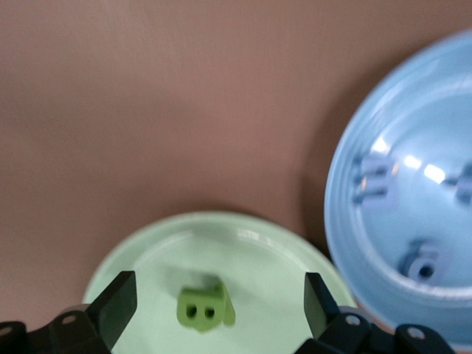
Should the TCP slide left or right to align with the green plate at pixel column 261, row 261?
right
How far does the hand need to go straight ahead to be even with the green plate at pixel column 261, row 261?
~4.4 centimeters
